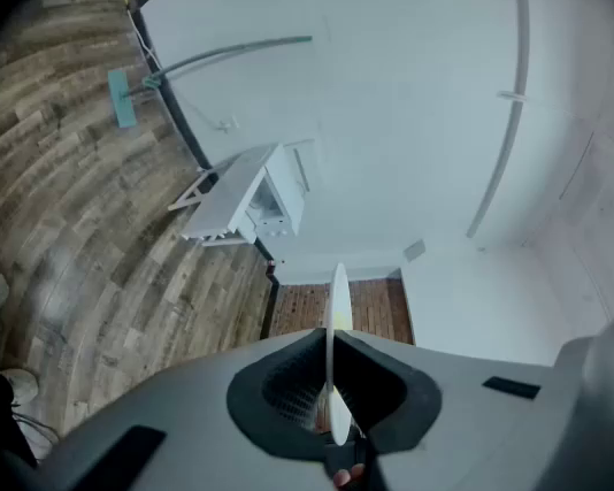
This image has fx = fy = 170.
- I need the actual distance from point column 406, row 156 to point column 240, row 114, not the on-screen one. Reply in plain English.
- A straight line from point column 406, row 156 to point column 240, row 114 would be 101 cm long.
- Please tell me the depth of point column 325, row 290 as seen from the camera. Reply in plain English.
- Point column 325, row 290 has a depth from the camera of 175 cm.
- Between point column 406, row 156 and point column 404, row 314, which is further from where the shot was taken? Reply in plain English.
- Comparing point column 406, row 156 and point column 404, row 314, the more distant object is point column 404, row 314.
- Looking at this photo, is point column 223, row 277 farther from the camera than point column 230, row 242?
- yes
